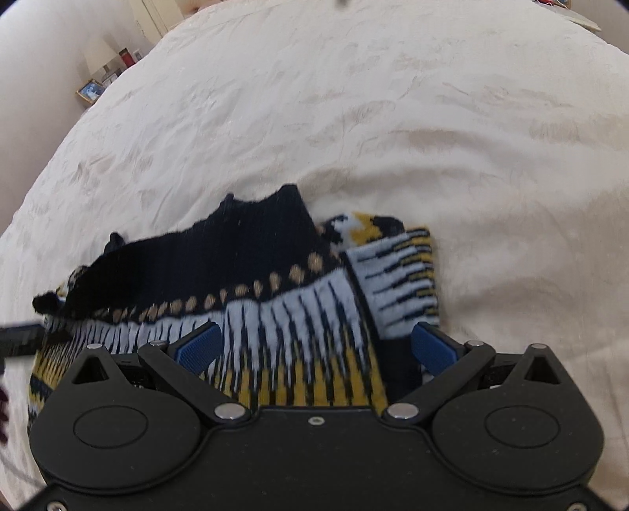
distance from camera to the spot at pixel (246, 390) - 0.161 meters
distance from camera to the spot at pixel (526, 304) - 0.148 meters
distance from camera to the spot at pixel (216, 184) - 0.274 meters
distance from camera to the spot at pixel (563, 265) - 0.142 meters
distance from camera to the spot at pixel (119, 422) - 0.046 meters
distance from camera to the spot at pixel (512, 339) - 0.144 meters
